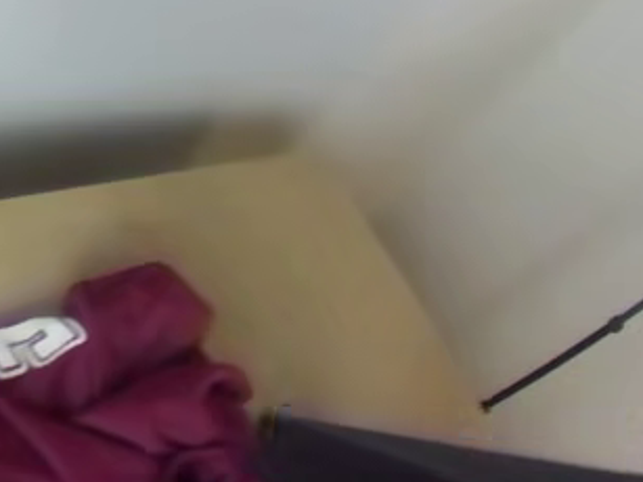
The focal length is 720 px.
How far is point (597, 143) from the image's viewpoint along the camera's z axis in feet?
5.901

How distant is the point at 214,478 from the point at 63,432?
0.089m

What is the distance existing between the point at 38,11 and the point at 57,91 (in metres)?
0.114

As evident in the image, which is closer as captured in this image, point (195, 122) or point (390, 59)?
point (195, 122)

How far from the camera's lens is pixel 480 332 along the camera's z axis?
6.780ft

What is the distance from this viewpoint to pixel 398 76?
1165 mm

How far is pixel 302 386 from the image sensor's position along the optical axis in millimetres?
538

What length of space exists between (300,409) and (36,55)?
0.335 metres

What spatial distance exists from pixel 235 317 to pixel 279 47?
1.220 feet

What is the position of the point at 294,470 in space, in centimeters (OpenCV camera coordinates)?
(-0.3, 3.3, 10.2)

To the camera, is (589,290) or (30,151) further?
(589,290)

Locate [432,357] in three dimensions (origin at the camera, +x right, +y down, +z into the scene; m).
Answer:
(0.114, 0.111, 0.709)

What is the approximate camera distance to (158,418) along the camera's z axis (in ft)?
1.175

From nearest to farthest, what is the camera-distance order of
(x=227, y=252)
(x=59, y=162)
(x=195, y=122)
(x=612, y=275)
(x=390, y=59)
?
(x=227, y=252) < (x=59, y=162) < (x=195, y=122) < (x=390, y=59) < (x=612, y=275)

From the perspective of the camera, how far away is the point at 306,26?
2.587ft

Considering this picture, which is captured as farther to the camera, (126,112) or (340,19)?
(340,19)

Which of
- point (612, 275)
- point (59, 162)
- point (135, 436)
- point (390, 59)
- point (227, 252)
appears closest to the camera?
point (135, 436)

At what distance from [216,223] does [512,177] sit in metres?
1.486

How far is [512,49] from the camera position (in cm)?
151.0

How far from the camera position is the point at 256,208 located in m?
0.635

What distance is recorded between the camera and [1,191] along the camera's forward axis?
65.7cm

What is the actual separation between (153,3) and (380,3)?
1.251 feet

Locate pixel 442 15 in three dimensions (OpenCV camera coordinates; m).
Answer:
(0.202, -0.329, 1.059)
